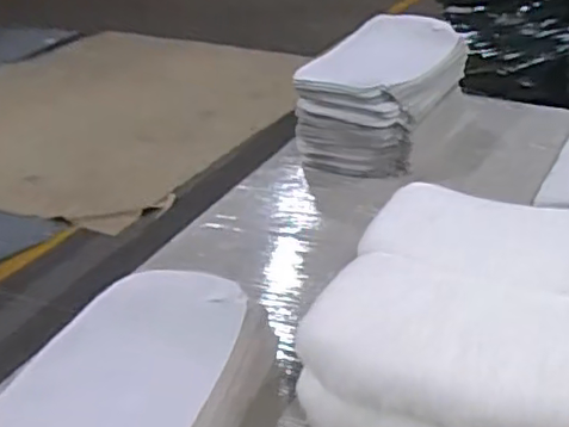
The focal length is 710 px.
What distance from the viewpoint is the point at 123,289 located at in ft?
3.488

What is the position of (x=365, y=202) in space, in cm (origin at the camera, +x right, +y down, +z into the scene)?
(16.2, -2.1, 141.9)

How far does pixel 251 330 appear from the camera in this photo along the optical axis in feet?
3.323

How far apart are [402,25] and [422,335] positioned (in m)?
1.140

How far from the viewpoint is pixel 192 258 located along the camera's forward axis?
1.357 metres

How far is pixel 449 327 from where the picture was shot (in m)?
0.809

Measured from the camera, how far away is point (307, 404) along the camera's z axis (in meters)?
0.867

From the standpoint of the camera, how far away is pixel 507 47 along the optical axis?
2.561 m

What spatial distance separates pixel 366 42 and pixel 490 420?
1121 millimetres

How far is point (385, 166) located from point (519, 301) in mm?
705

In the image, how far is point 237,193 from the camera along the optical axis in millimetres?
1568

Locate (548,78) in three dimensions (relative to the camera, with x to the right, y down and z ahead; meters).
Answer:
(0.950, -0.490, 2.536)

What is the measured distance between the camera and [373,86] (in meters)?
1.456

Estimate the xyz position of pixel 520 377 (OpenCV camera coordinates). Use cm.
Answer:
(25.7, 17.8, 73.7)

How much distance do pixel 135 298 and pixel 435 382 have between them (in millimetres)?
475

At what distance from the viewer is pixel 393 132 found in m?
1.488

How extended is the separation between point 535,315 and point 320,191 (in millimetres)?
762
